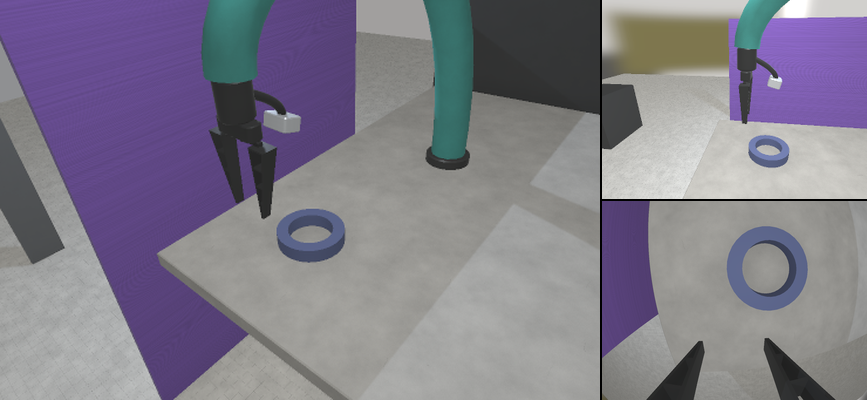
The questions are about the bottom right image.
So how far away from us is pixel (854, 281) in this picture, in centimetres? 19.0 centimetres
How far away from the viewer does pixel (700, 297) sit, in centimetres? 19.1 centimetres
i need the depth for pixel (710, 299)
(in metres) 0.192 metres
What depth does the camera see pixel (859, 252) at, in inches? 6.9 inches
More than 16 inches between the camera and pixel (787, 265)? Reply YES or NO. NO
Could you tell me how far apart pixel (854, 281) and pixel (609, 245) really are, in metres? 0.768 metres
